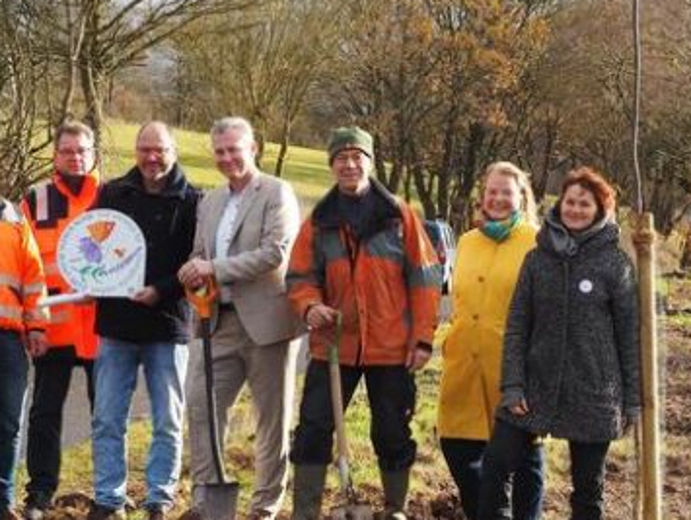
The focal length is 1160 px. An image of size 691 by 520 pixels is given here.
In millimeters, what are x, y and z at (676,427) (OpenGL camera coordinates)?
(3241, -1639, -11226)

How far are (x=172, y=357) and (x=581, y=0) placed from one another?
111 ft

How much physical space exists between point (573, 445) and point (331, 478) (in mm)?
2332

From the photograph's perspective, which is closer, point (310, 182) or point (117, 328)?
point (117, 328)

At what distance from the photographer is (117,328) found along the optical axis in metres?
6.30

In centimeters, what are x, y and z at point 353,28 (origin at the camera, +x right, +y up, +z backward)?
(23, 655, -3325)

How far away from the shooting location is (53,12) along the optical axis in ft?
60.5

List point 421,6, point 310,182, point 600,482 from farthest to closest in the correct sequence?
point 310,182, point 421,6, point 600,482

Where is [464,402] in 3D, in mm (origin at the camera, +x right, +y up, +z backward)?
(655, -783, -6341)

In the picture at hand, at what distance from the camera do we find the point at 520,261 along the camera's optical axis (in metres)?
6.27

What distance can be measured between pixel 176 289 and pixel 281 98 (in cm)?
2714

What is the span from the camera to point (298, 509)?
615cm

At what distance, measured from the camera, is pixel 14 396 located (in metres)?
6.14

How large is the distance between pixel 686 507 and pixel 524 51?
29591 millimetres

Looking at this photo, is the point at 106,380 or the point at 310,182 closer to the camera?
the point at 106,380

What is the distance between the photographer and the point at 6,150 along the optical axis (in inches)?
723

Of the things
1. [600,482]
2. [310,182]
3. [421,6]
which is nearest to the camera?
[600,482]

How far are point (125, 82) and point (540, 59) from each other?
16.8m

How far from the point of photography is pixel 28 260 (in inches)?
243

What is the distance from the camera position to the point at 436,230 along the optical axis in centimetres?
815

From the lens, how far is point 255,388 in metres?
6.30

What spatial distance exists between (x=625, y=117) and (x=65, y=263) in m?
29.1
